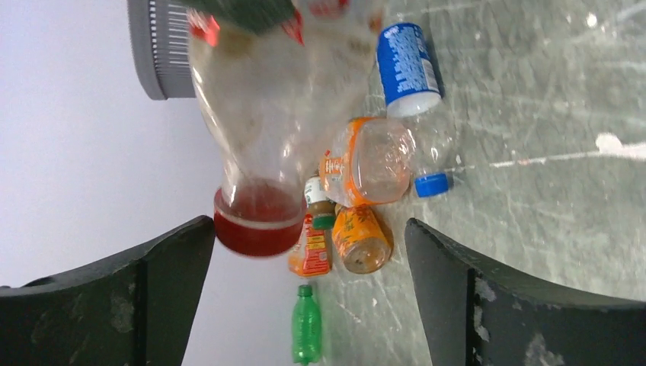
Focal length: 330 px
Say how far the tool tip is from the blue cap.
0.196 m
